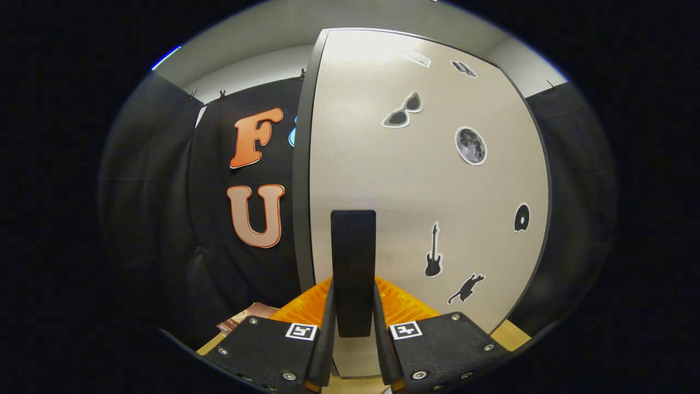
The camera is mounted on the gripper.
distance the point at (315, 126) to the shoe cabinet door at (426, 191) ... 12.4 centimeters
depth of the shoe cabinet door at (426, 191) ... 15.2 centimeters
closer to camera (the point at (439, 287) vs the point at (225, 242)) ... the point at (439, 287)
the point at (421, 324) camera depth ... 6.4 centimeters
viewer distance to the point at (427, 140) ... 14.9 centimeters
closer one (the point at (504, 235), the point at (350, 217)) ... the point at (350, 217)
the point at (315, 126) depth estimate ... 15.1 centimeters
